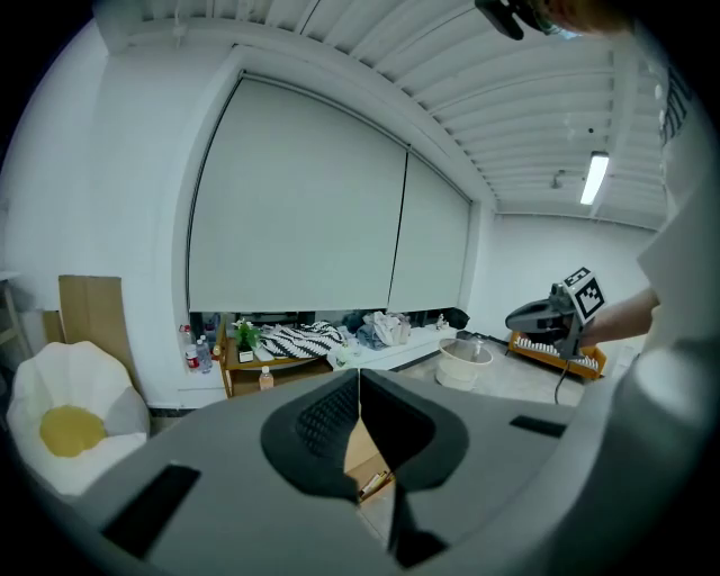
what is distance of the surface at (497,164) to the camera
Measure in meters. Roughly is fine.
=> 1.8 m
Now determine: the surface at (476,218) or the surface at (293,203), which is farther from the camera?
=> the surface at (476,218)
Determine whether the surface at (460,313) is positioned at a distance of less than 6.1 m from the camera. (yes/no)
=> yes
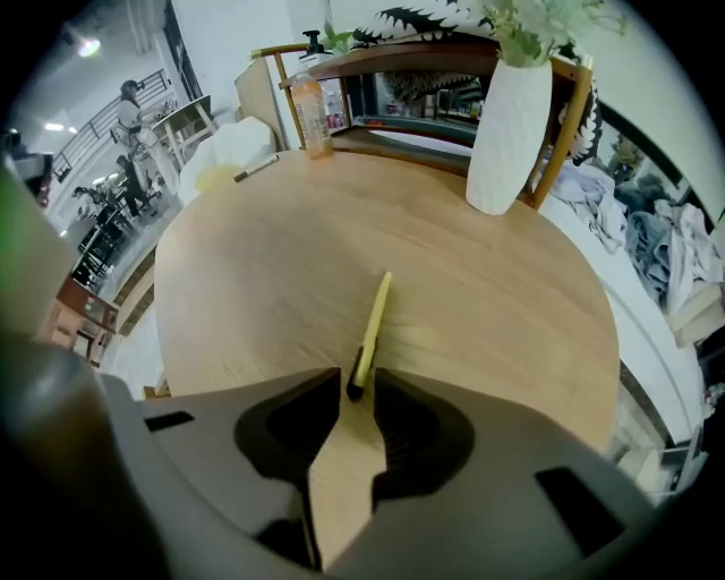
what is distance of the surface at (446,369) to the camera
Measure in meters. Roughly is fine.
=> 0.1 m
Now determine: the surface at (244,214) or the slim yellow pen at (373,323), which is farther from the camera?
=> the surface at (244,214)
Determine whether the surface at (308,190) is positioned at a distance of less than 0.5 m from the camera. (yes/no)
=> yes
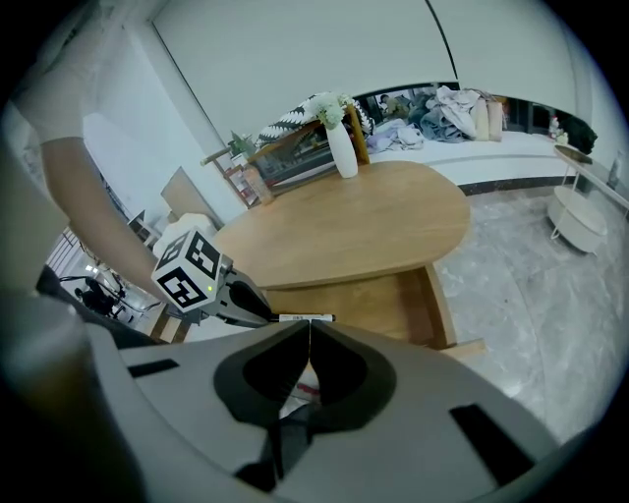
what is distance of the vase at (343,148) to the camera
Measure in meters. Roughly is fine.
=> 0.4 m
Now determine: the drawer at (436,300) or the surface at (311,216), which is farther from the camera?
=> the surface at (311,216)
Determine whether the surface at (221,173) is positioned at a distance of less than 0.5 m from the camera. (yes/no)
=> no
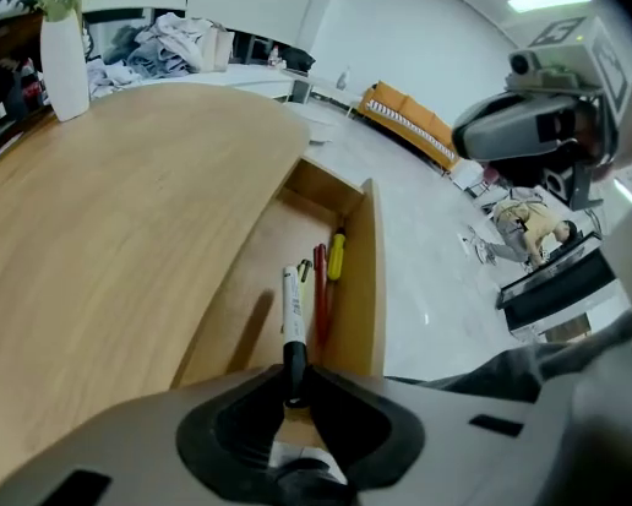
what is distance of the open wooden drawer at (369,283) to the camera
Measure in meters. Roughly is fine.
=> 0.2 m
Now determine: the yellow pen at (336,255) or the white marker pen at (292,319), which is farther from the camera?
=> the yellow pen
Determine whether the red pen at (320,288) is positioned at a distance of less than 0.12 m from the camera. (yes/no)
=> no
